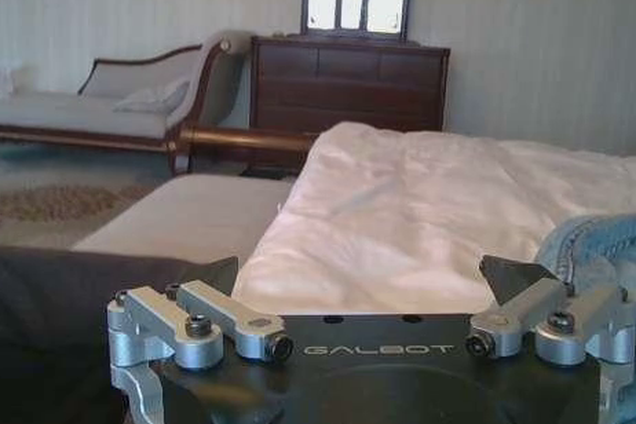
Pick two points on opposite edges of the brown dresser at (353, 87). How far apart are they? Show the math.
Actual size: about 113.8 cm
Edge pixels: (252, 81), (443, 93)
Apparent size = sqrt((443 - 252)^2 + (93 - 81)^2) = 191 px
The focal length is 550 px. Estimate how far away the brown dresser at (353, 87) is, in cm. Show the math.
Distance = focal length * actual size / apparent size = 550 * 113.8 / 191 = 327.7 cm
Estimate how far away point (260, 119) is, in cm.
330.4
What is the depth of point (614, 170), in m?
1.468
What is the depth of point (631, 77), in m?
3.617
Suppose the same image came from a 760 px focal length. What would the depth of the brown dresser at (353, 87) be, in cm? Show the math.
Distance = focal length * actual size / apparent size = 760 * 113.8 / 191 = 452.8 cm
